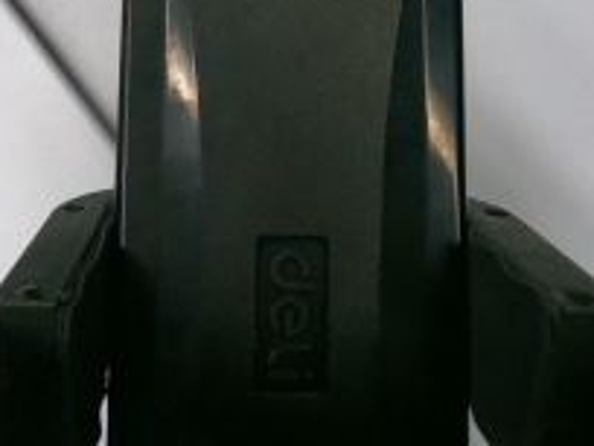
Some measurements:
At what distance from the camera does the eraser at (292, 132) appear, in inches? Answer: 3 inches
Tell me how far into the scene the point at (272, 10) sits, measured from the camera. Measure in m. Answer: 0.08 metres
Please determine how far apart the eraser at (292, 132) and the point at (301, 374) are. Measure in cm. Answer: 3 centimetres
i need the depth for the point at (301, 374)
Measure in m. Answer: 0.07 metres
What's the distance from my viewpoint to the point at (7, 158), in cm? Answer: 18 centimetres
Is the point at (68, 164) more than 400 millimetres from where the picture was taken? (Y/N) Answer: N
